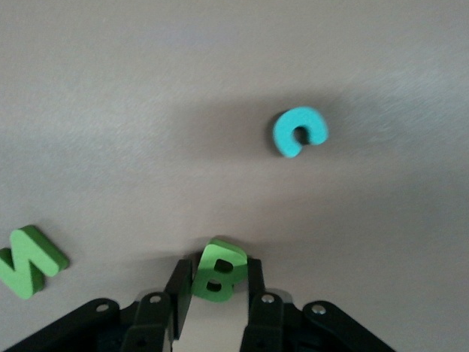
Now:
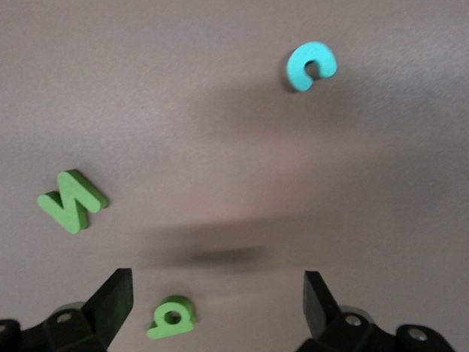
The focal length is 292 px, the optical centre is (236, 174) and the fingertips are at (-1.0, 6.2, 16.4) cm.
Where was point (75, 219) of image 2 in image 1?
[28, 282]
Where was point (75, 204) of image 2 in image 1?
[29, 266]
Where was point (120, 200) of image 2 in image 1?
[82, 261]
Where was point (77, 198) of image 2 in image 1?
[32, 260]
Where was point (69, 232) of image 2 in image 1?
[20, 297]
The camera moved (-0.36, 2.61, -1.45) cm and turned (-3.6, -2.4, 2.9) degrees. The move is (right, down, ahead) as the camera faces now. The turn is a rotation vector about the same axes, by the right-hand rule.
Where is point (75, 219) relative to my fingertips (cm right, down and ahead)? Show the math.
In image 1: (28, 282)
Lens distortion: small
With the camera's turn undone = (28, 282) rotated by (3.6, 2.4, -2.9) degrees = (55, 268)
Parallax in y = 268 - 219 = 49 px
Pixels from centre = 268 - 174 = 94 px
Depth = (focal length * move down - pixels from centre * move ahead) / parallax = (292 * 2.61 - 94 * (-1.45)) / 49 = (762.12 - (-136.3)) / 49 = 898.42 / 49 = 18.3 cm
Right of the camera = (x - centre x) * depth / focal length = (75 - 236) * 18.3 / 292 = -10.1 cm
Down from the camera = (y - centre y) * depth / focal length = (219 - 174) * 18.3 / 292 = 2.8 cm
From the fingertips = (right, down, depth) - fingertips = (-10.1, 2.8, 18.3) - (-1.0, 6.2, 16.4) = (-9.1, -3.4, 1.9) cm
Is that point where the fingertips would close? no
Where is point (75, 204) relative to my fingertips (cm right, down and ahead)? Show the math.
In image 1: (29, 266)
Lens distortion: small
With the camera's turn undone = (29, 266) rotated by (3.6, 2.4, -2.9) degrees = (55, 253)
Parallax in y = 253 - 204 = 49 px
Pixels from centre = 253 - 174 = 79 px
Depth = (focal length * move down - pixels from centre * move ahead) / parallax = (292 * 2.61 - 79 * (-1.45)) / 49 = (762.12 - (-114.55)) / 49 = 876.67 / 49 = 17.9 cm
Right of the camera = (x - centre x) * depth / focal length = (75 - 236) * 17.9 / 292 = -9.9 cm
Down from the camera = (y - centre y) * depth / focal length = (204 - 174) * 17.9 / 292 = 1.8 cm
From the fingertips = (right, down, depth) - fingertips = (-9.9, 1.8, 17.9) - (-1.0, 6.2, 16.4) = (-8.9, -4.4, 1.5) cm
Is that point where the fingertips would close? no
